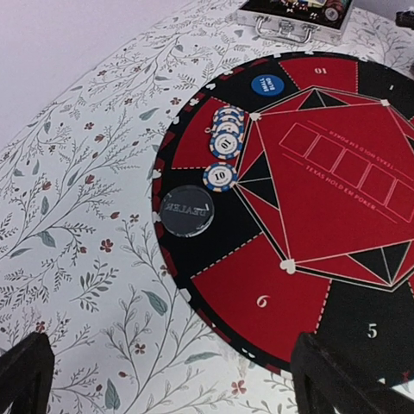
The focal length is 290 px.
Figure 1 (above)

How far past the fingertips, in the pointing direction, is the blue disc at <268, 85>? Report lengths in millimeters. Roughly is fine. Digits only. 362
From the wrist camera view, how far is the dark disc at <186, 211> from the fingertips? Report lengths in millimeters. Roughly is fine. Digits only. 230
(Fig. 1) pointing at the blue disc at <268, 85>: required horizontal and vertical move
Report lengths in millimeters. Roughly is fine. 138 right, 74 up
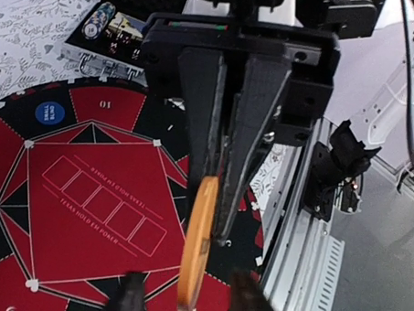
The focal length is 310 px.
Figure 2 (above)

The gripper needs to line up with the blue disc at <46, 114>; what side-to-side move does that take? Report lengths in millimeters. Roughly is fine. 224 left
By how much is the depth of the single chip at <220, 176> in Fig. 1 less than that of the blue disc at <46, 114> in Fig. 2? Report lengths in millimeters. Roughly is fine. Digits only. 125
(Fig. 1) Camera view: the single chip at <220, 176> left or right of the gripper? right
